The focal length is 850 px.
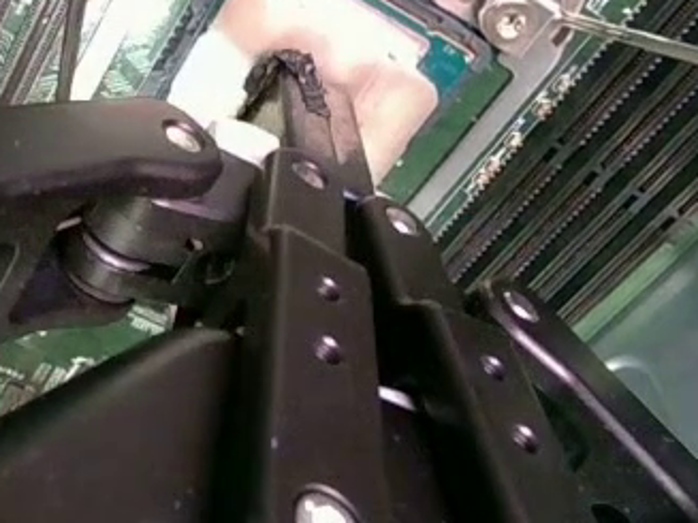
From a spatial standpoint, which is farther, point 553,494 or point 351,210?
point 351,210

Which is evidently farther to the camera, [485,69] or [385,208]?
[485,69]

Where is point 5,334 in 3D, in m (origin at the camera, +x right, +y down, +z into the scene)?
(-0.042, 0.009, 0.101)

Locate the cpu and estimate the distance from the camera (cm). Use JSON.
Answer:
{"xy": [398, 65], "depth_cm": 15.1}

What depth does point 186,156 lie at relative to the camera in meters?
0.110

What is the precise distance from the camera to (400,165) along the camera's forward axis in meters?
0.171

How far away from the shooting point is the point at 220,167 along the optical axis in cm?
11.8

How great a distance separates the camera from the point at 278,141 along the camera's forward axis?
5.44 inches

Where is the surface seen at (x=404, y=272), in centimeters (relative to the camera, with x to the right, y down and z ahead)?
(0.7, 0.1, 11.9)

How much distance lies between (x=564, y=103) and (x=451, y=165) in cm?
2.4

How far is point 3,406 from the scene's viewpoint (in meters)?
0.206

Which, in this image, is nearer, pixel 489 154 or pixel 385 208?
pixel 385 208

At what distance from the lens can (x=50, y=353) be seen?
19.8cm

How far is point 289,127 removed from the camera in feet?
0.465

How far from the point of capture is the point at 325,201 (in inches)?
4.71

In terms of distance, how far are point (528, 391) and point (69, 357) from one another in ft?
0.432

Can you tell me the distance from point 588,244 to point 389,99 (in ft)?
0.192

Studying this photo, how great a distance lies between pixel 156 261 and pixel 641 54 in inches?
3.86
